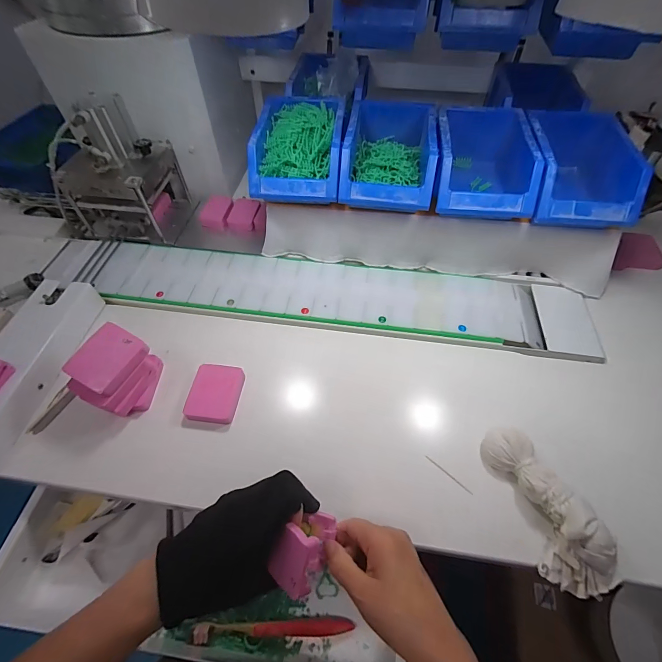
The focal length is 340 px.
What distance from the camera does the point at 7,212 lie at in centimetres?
68.3

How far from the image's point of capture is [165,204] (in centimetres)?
65.9

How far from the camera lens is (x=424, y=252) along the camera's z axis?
54.8cm

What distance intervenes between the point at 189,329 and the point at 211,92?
0.409 m

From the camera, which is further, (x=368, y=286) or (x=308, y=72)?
(x=308, y=72)

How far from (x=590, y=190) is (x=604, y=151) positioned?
5.1 centimetres

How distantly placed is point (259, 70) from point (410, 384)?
705 millimetres

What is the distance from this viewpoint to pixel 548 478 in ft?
1.163

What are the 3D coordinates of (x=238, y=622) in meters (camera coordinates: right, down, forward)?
(-0.109, 0.342, 0.405)

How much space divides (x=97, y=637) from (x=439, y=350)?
0.677 m

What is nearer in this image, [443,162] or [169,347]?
[443,162]

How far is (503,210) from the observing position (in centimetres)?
45.1

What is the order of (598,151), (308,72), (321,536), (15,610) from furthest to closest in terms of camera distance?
1. (308,72)
2. (598,151)
3. (15,610)
4. (321,536)

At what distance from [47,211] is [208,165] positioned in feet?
1.124

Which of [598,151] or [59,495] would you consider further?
[598,151]

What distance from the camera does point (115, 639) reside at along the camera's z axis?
252 mm

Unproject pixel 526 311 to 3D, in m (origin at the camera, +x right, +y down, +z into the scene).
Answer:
(0.296, -0.029, 0.522)

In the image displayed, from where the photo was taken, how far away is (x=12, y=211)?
686mm

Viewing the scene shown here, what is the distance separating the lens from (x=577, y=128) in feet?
1.674

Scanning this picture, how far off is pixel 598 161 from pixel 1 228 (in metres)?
1.050

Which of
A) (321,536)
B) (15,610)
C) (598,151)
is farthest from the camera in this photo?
(598,151)

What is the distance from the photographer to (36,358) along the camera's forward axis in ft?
1.410

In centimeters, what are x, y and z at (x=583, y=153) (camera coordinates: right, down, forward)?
(37.8, -26.6, 51.7)
